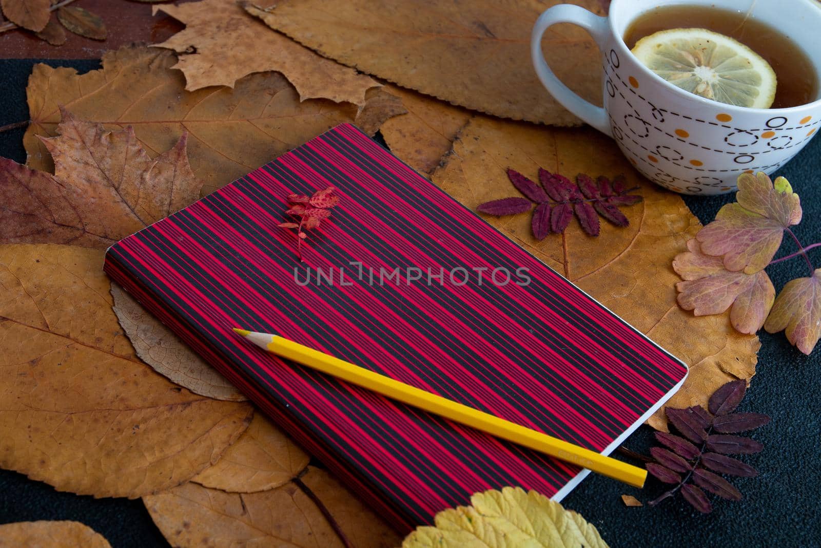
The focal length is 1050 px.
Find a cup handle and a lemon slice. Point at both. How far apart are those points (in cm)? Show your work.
Cup handle: at (548, 75), depth ≈ 48.4 cm
Lemon slice: at (709, 67), depth ≈ 45.1 cm
Offset across the image ≈ 6.5 cm
Depth offset = 48.4 - 45.1 = 3.3 cm
Straight-line distance = √(offset across the image² + depth offset²) = √(6.5² + 3.3²) = 7.3 cm
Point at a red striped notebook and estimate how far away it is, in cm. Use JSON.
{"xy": [396, 326], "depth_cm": 40.6}
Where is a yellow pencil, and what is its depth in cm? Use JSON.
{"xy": [447, 409], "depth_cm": 38.1}
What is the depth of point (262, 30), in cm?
52.4
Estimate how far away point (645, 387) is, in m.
0.396
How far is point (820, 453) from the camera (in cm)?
40.9
